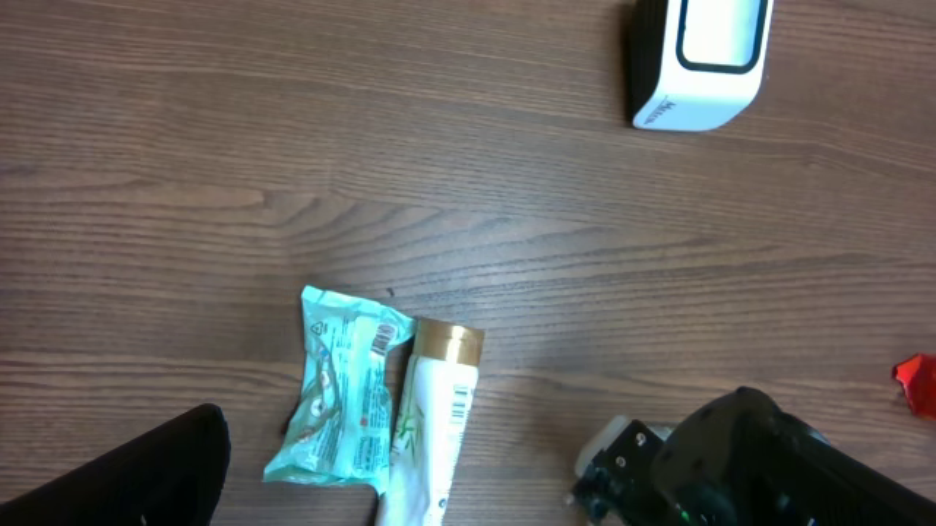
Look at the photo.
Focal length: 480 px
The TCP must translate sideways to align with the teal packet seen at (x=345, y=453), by 8.0cm to the left.
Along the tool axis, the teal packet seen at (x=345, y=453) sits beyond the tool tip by 14.9cm.
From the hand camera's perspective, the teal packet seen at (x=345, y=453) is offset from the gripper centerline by 17.1cm down.
